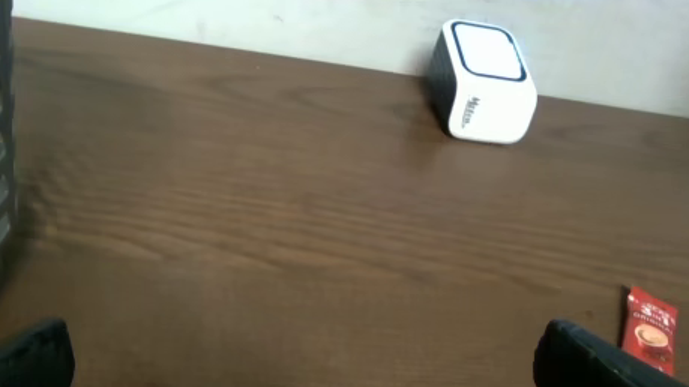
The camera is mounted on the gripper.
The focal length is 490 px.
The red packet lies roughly 0.343 m from the fingertips.
